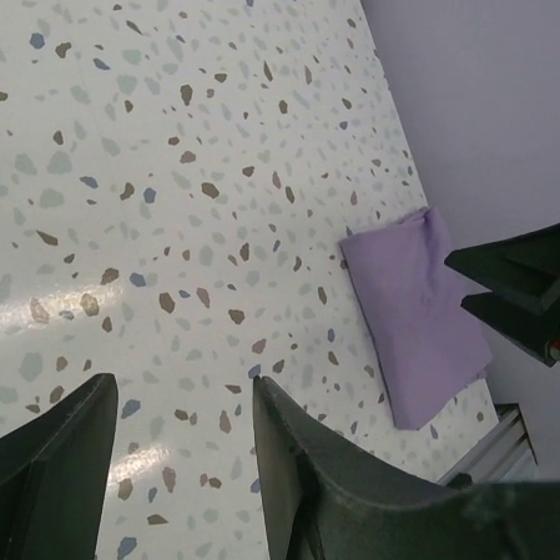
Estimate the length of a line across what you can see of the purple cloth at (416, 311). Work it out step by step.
Actual size: about 23.3 cm
Edge pixels: (389, 227), (447, 402)
Size in the image = sqrt((447 - 389)^2 + (402 - 227)^2) = 184 px
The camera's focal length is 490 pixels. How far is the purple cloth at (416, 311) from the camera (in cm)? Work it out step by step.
Depth = focal length * actual size / size in the image = 490 * 23.3 / 184 = 62.0 cm
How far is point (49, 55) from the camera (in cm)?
40.8
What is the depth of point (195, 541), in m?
0.397
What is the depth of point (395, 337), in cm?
57.9
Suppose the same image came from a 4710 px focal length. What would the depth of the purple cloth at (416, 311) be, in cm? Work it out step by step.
Depth = focal length * actual size / size in the image = 4710 * 23.3 / 184 = 596.4 cm
